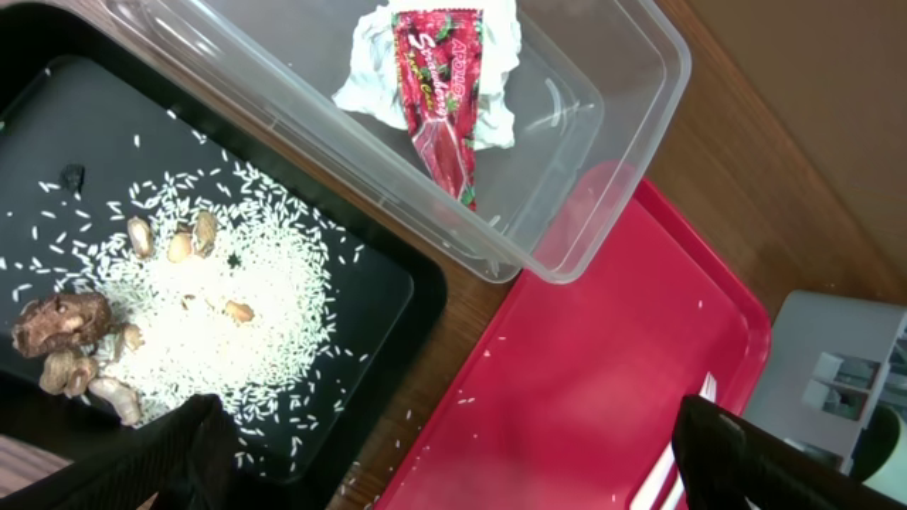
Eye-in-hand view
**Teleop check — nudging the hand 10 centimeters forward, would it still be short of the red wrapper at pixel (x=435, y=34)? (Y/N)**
Y

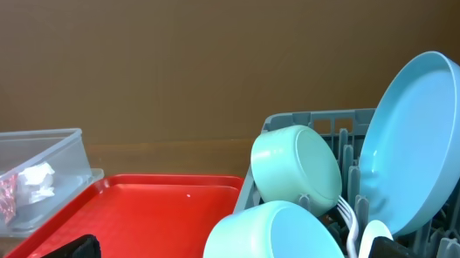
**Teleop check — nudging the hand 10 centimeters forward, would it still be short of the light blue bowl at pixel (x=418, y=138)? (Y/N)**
Y

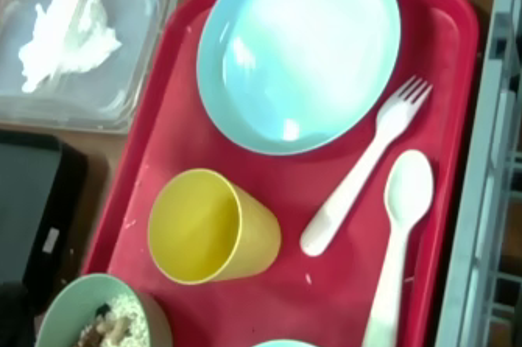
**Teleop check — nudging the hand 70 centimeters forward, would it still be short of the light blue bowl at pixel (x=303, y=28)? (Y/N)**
N

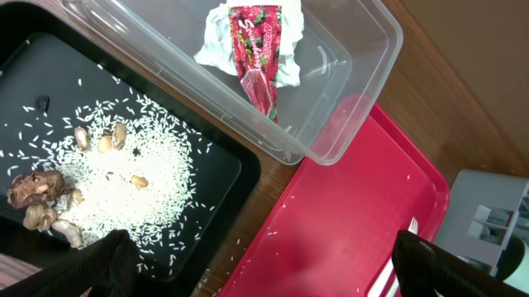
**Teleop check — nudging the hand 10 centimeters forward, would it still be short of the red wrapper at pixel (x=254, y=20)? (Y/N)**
Y

